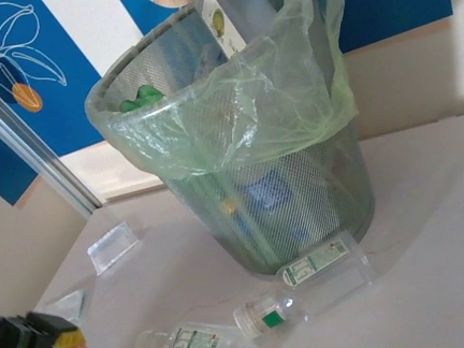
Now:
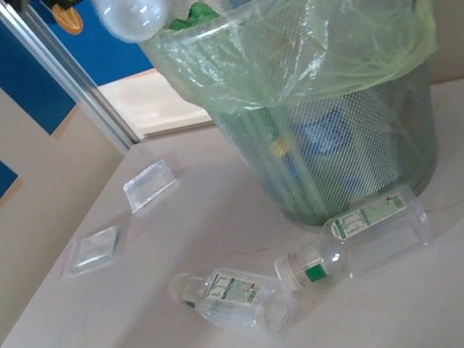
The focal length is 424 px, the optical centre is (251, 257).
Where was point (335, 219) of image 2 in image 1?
[286, 267]
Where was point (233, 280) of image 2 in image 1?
[195, 333]
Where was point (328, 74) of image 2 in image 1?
[261, 142]
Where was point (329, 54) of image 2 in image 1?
[259, 126]
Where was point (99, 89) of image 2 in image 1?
[60, 160]
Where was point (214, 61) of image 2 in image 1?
[159, 137]
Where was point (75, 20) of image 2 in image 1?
[35, 99]
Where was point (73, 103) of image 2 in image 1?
[35, 174]
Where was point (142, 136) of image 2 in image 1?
[104, 201]
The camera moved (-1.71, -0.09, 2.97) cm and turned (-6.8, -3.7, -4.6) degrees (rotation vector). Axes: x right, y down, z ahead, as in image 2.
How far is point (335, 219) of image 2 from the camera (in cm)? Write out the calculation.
Match in image 1: (286, 267)
Lens distortion: small
Without the rotation = (286, 267) rotated by (6.8, 3.7, 4.6) degrees = (315, 220)
Disparity in x = 315 - 335 = -20 px
Pixels from centre = 315 - 251 = 64 px
Depth = (focal length * move right - pixels from centre * move ahead) / disparity = (424 * (-1.71) - 64 * 2.97) / (-20) = (-725.04 - 190.08) / (-20) = -915.12 / (-20) = 45.8 cm
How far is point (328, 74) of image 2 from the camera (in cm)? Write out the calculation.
Match in image 1: (261, 142)
Lens distortion: small
Without the rotation = (261, 142) rotated by (6.8, 3.7, 4.6) degrees = (301, 88)
Disparity in x = 301 - 328 = -27 px
Pixels from centre = 301 - 251 = 50 px
Depth = (focal length * move right - pixels from centre * move ahead) / disparity = (424 * (-1.71) - 50 * 2.97) / (-27) = (-725.04 - 148.5) / (-27) = -873.54 / (-27) = 32.4 cm
